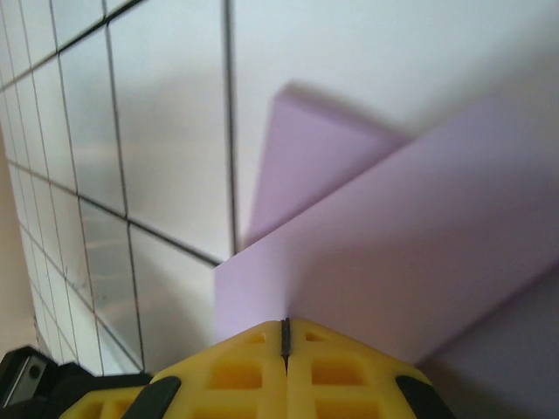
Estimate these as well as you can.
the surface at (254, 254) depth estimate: 108 millimeters
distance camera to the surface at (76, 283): 317 millimeters
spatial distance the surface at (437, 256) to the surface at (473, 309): 12 millimeters
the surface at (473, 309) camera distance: 64 millimeters
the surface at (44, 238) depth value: 405 millimeters
